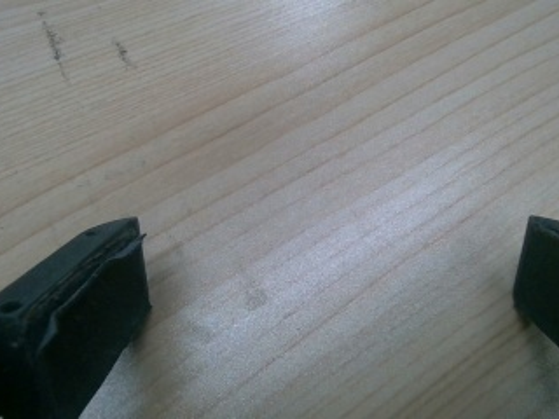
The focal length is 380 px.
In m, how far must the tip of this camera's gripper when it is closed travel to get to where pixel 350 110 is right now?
0.042

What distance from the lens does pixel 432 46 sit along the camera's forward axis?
0.446 ft

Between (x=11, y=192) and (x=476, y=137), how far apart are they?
0.143m

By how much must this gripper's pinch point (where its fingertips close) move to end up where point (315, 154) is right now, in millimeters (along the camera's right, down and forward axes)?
(-2, -24, 3)

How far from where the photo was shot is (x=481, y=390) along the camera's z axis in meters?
0.087

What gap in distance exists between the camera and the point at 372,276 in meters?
0.100

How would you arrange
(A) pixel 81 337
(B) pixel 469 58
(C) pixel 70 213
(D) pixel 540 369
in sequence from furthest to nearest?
1. (B) pixel 469 58
2. (C) pixel 70 213
3. (D) pixel 540 369
4. (A) pixel 81 337

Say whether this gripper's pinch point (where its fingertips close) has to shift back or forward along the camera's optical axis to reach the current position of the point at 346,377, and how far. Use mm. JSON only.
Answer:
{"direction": "back", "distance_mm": 24}

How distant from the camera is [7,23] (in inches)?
5.79

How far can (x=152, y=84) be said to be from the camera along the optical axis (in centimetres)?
13.1

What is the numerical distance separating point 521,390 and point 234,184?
0.090 metres

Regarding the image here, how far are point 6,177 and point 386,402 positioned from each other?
0.125 meters

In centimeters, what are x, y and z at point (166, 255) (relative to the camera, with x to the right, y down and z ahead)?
(-3.1, 1.3, 10.4)

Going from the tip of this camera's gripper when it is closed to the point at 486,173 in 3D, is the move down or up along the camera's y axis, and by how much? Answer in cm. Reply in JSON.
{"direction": "up", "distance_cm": 1.8}

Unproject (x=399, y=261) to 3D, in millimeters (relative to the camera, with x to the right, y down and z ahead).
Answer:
(32, 14, 101)

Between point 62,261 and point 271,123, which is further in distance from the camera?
point 271,123

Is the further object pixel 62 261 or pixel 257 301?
pixel 257 301

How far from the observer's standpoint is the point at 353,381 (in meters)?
0.089

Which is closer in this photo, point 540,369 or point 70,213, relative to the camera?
point 540,369

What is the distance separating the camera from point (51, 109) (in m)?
0.128

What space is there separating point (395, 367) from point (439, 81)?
0.311 feet

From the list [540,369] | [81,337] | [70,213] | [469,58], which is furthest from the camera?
[469,58]

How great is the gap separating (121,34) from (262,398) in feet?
0.442

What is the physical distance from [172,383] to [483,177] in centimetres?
10.3

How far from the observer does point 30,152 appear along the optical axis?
120 mm

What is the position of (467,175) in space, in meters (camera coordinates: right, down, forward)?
(0.056, -0.010, 0.112)

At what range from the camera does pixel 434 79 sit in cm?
12.9
